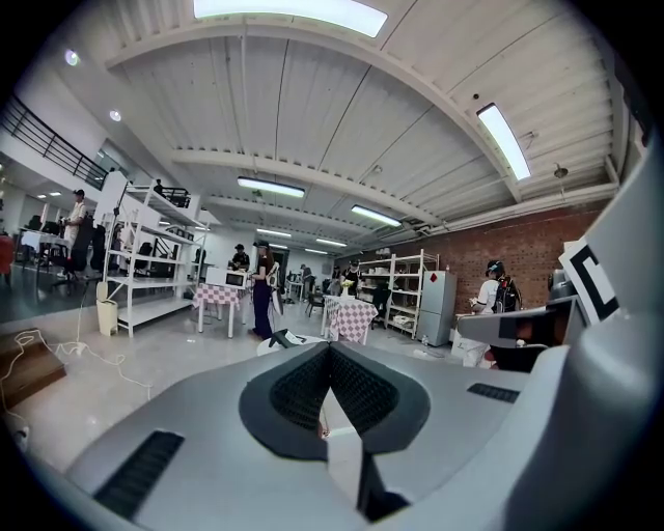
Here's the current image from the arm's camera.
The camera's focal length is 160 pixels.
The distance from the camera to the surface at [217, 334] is 2.01 m.
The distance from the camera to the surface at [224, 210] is 4.38 m.
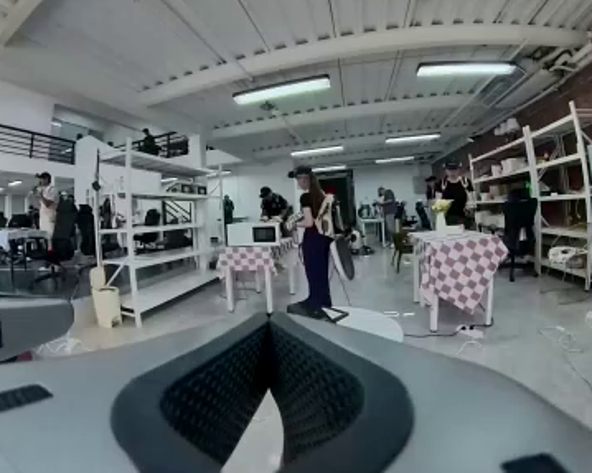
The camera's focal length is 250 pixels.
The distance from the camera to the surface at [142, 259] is 2.51 m.
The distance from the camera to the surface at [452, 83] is 3.22 m.
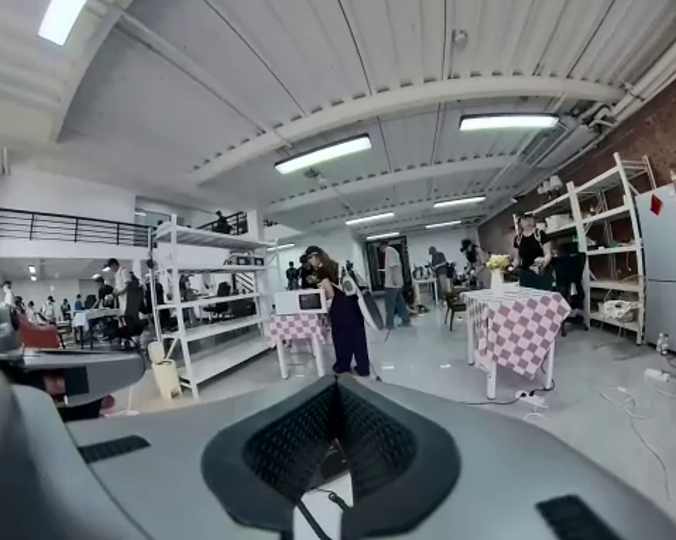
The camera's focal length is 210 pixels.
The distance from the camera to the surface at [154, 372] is 1.77 m.
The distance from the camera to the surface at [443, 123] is 2.34 m.
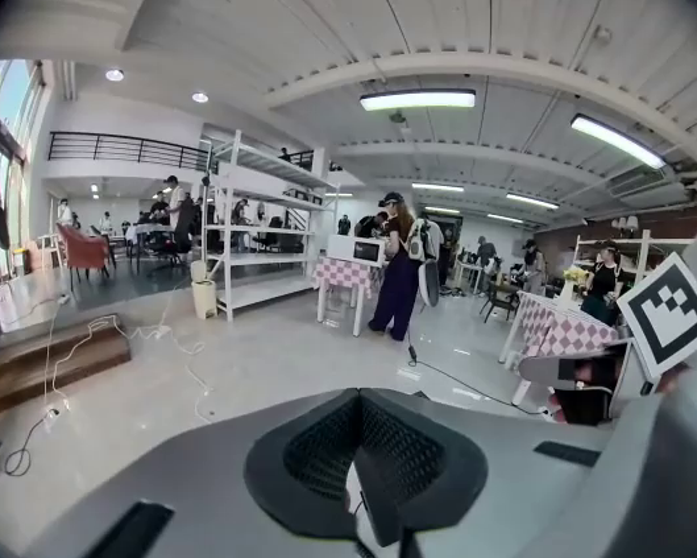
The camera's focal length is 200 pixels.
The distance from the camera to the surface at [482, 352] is 1.89 m.
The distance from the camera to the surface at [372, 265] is 1.83 m.
